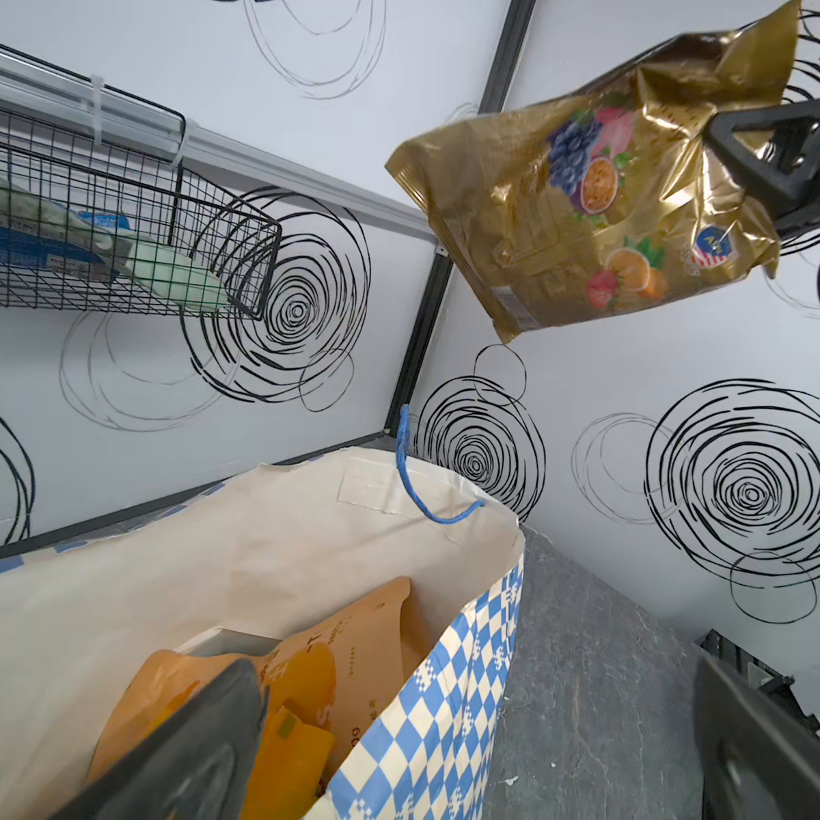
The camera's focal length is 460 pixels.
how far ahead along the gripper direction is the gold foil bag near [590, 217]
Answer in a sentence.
The fingertips would draw even with the gold foil bag after a forward move of 30.5 centimeters.
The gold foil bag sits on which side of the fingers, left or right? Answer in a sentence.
To line up with the gold foil bag, the gripper must shift right.
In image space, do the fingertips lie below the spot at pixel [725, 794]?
No.
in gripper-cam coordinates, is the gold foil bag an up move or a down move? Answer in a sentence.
To line up on the gold foil bag, the camera view shows the gripper should go up.
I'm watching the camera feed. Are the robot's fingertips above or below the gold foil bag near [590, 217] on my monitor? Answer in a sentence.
In the image, the robot's fingertips are below the gold foil bag near [590, 217].
